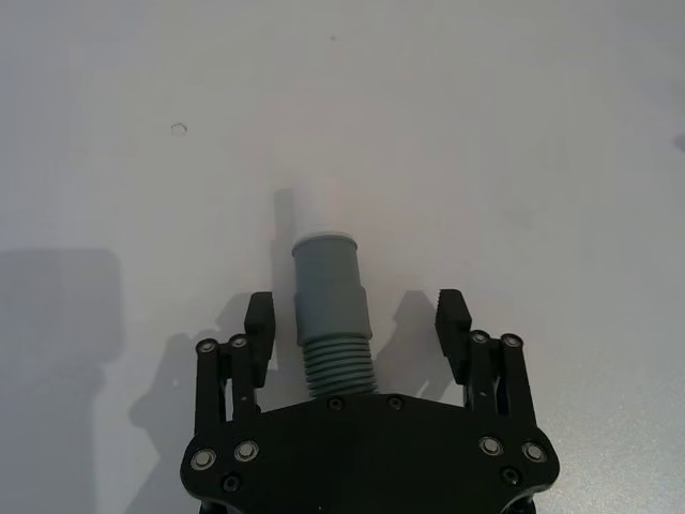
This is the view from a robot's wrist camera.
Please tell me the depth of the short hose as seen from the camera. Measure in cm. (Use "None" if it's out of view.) 14.7
